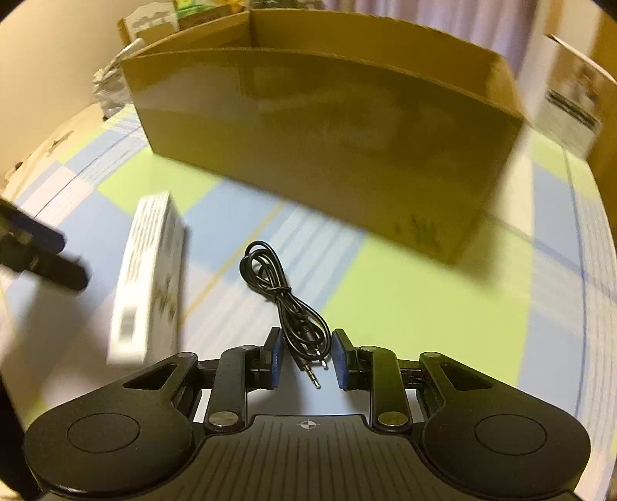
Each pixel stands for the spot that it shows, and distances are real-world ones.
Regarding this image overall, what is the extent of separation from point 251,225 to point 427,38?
0.952 ft

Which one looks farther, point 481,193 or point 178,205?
point 178,205

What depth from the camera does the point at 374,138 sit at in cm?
15.0

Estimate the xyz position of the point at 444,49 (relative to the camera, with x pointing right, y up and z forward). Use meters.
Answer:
(0.155, 0.241, 0.232)

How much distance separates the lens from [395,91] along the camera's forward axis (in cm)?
12.1

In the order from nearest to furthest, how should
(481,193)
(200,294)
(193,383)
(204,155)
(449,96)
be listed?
(193,383), (449,96), (481,193), (200,294), (204,155)

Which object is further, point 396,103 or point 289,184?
point 289,184

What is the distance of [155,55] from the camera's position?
0.166 meters

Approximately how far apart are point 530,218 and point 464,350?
0.589 feet

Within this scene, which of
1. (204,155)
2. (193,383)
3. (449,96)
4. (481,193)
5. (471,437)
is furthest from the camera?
(204,155)

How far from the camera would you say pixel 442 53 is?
0.777 ft

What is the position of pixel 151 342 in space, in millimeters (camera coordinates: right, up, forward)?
(-86, -45, 136)

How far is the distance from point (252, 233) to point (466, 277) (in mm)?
169

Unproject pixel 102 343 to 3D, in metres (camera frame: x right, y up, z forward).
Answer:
(-0.153, -0.061, 0.166)

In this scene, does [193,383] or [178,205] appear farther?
[178,205]

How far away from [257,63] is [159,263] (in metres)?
0.139

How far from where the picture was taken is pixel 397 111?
0.129 meters

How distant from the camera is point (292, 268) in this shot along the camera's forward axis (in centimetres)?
20.1

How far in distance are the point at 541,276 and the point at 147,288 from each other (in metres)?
0.306

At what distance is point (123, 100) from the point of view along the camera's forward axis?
0.897 meters

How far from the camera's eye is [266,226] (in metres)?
0.222

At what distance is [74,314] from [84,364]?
0.048m

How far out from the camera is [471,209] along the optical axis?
0.494 feet
